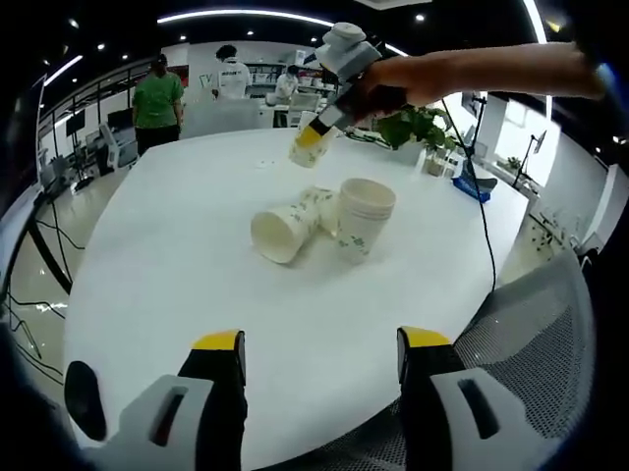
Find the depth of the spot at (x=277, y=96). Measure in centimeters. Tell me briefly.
Looking through the camera, the spot at (x=277, y=96) is about 282.9 centimeters away.

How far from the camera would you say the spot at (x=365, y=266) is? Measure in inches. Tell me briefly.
From the viewpoint of this photo, the spot at (x=365, y=266) is 11.6 inches away.

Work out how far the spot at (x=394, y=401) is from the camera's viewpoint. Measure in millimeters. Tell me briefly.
In this image, the depth of the spot at (x=394, y=401) is roughly 145 millimeters.

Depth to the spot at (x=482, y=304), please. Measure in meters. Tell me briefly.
From where the picture was taken, the spot at (x=482, y=304) is about 0.248 meters away.

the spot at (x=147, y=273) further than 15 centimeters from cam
yes

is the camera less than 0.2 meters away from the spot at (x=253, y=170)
no

